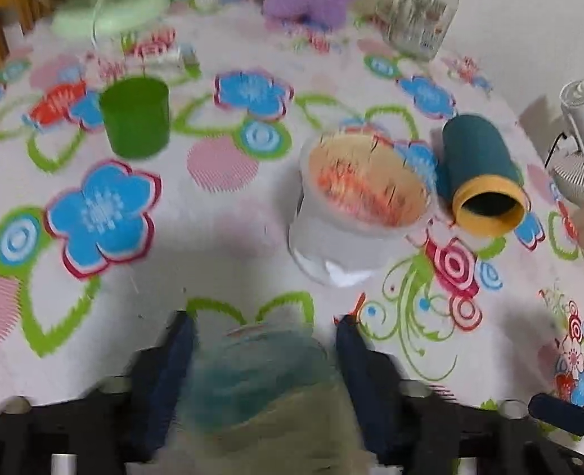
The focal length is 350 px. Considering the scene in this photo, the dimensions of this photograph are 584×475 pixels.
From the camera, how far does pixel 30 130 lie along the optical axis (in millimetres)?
233

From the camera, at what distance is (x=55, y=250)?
0.617 feet

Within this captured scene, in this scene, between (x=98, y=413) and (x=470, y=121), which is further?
(x=470, y=121)

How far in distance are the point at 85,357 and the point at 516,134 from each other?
0.530 meters

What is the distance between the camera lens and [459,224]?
0.268m

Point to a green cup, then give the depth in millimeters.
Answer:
(136, 116), 204 millimeters

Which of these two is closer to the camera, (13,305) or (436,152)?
(13,305)

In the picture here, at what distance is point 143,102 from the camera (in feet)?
0.771

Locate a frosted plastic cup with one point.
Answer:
(357, 215)

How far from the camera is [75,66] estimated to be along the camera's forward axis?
0.944ft

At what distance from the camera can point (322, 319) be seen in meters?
0.206

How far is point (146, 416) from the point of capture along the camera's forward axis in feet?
0.216

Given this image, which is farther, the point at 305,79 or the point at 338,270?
the point at 305,79

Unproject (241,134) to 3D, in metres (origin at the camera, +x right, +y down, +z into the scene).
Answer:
(-0.040, -0.084, 0.272)

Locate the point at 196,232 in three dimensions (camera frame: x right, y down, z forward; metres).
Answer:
(-0.062, -0.003, 0.218)

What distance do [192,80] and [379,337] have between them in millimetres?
277

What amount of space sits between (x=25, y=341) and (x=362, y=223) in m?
0.203

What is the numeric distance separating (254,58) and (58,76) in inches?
8.50

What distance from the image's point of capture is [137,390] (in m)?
0.073
